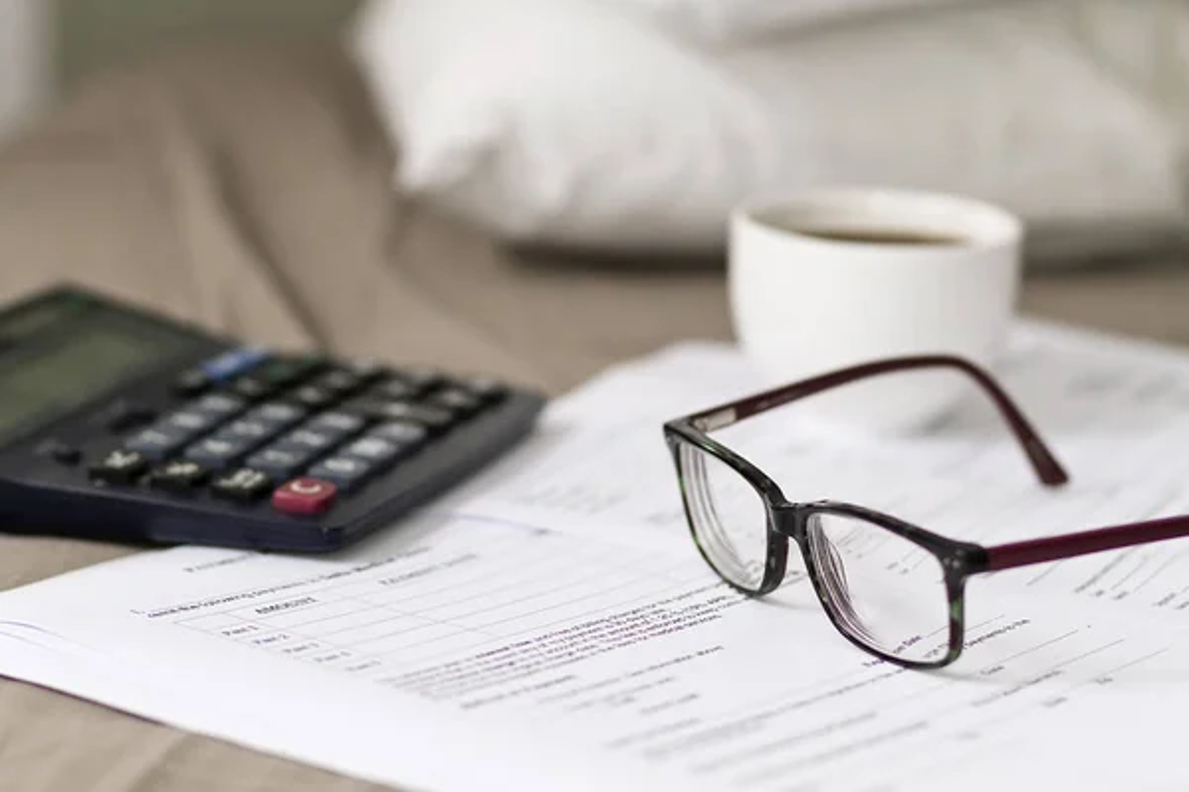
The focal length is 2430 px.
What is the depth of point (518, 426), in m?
0.67
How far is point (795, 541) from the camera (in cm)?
57.1
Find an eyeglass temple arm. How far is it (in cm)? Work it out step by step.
Position in the image: (896, 367)
Edge pixels: (690, 418), (1035, 430)
Span in the image = sqrt((1035 - 690)^2 + (430 - 418)^2) = 345 px
True span ≈ 9.4 cm
Depth = focal length * true span / span in the image = 2430 * 9.4 / 345 = 66.2 cm
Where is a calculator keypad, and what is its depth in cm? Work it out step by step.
Position in the image: (290, 428)
Edge pixels: (92, 468), (500, 393)
Span in the image = sqrt((500 - 92)^2 + (468 - 393)^2) = 415 px
True span ≈ 11.0 cm
Depth = focal length * true span / span in the image = 2430 * 11.0 / 415 = 64.4 cm
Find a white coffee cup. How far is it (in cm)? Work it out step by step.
Position in the image: (872, 292)
Edge pixels: (730, 290), (1015, 296)
Span in the image = sqrt((1015 - 730)^2 + (296 - 290)^2) = 285 px
True span ≈ 8.1 cm
Depth = focal length * true span / span in the image = 2430 * 8.1 / 285 = 69.1 cm
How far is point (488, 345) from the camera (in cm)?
77.9
